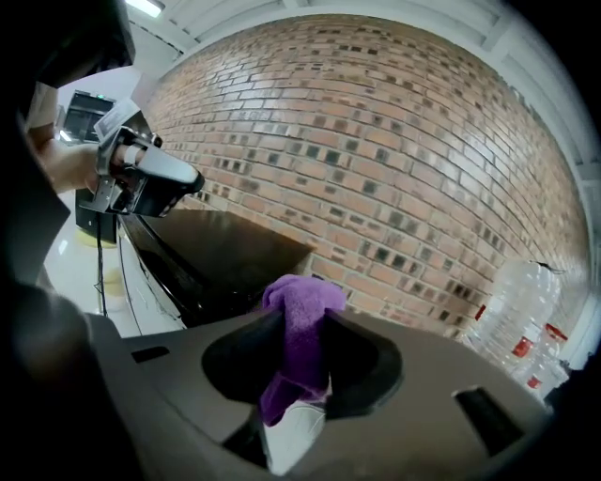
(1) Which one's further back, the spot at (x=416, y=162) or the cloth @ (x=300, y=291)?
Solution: spot at (x=416, y=162)
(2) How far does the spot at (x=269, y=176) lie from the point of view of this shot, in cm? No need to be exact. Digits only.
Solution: 50
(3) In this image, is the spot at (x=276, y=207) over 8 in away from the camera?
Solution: Yes.
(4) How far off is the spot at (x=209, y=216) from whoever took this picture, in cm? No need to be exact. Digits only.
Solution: 40
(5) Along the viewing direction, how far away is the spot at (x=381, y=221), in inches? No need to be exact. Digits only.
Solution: 16
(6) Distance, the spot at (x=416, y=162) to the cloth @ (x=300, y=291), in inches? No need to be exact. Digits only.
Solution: 21
